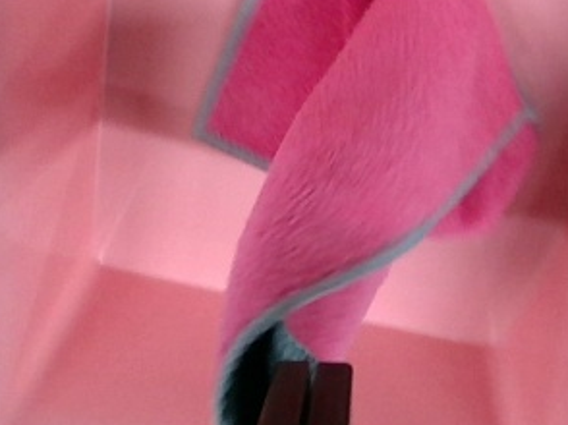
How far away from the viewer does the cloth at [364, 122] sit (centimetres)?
20.2
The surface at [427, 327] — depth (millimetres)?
401
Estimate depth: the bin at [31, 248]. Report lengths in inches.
12.0
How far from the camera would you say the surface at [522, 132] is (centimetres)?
30.6
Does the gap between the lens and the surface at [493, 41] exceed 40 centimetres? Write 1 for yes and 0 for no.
0
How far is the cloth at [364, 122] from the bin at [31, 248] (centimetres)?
16.3
